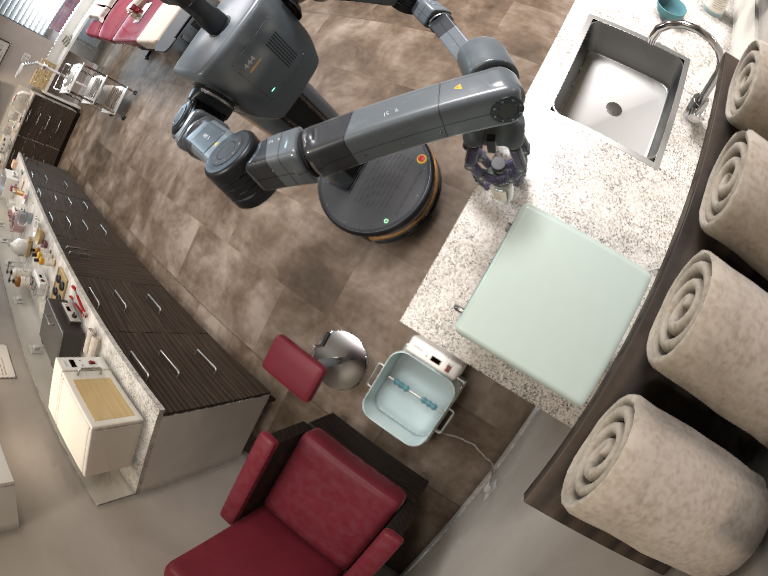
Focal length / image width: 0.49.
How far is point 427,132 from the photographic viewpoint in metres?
0.475

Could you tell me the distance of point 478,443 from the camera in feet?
5.486

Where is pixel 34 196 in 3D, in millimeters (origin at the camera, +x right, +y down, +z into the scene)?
(-2936, -769, 2125)

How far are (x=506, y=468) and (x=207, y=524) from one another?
1404 millimetres

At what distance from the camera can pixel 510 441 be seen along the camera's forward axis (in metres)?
1.621

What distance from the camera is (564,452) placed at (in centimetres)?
29.2

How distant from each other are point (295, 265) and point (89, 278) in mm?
1319

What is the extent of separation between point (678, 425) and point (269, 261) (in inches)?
86.12

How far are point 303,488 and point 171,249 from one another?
2034 mm

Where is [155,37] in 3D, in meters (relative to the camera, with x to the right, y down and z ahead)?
(-1.804, -1.978, 2.120)

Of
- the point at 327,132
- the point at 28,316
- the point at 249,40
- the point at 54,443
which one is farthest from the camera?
the point at 28,316

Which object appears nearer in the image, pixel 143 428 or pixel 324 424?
pixel 143 428

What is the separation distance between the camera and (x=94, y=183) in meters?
3.212

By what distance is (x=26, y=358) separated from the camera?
1.452m

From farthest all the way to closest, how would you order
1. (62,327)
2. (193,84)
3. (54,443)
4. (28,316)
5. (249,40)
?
(28,316)
(62,327)
(54,443)
(193,84)
(249,40)

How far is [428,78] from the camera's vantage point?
195.3 cm

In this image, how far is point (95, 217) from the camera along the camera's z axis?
2.718m

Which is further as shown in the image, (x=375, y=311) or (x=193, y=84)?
(x=375, y=311)

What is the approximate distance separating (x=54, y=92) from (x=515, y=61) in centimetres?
606.9

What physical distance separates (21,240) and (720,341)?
3470 millimetres

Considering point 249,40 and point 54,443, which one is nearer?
point 249,40

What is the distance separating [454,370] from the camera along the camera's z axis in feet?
5.108

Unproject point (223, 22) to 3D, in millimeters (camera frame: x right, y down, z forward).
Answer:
(-367, -608, 657)
